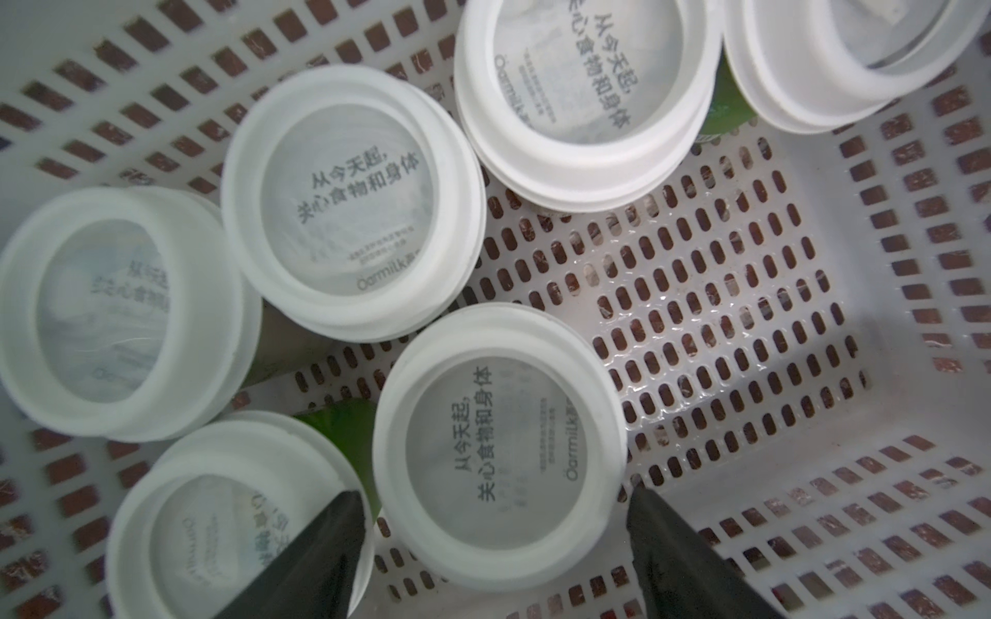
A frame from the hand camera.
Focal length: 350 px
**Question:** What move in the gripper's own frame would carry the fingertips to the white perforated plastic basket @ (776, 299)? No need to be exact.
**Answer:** right 0.13 metres / up 0.02 metres / forward 0.08 metres

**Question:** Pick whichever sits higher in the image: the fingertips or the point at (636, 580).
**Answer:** the fingertips

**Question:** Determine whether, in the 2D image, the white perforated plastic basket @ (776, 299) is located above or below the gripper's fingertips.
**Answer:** above

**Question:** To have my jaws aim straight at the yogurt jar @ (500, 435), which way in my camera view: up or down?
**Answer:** up

